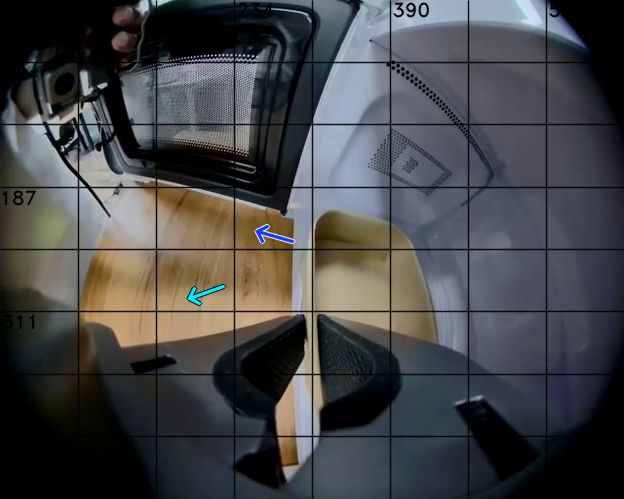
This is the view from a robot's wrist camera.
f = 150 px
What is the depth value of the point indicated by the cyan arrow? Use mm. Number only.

135

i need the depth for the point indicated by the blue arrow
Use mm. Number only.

199

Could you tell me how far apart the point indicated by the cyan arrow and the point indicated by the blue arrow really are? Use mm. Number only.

122

